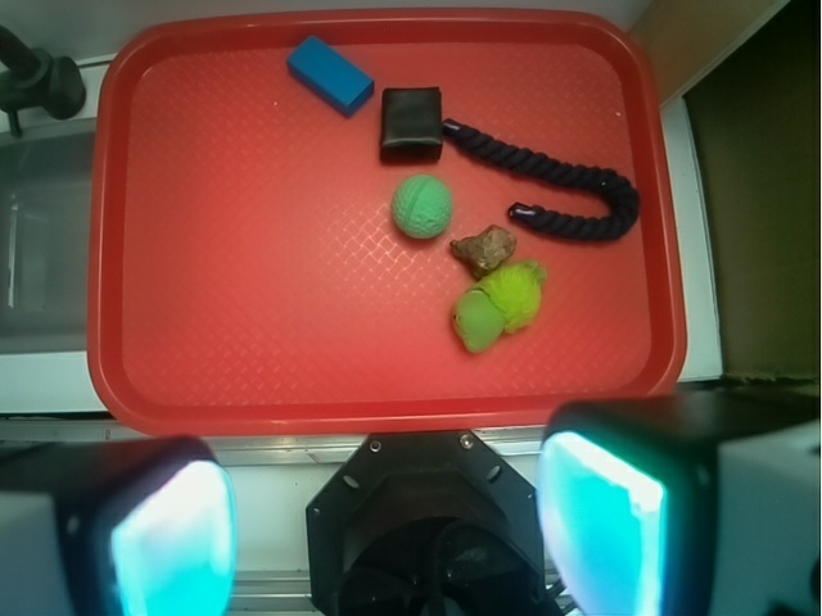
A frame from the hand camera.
The horizontal direction the black block at pixel column 411, row 125 must move in the image to reach the red tray at pixel column 258, row 374 is left.
Considering only the image's vertical axis, the way the black block at pixel column 411, row 125 lies from the red tray at pixel column 258, row 374 is up.
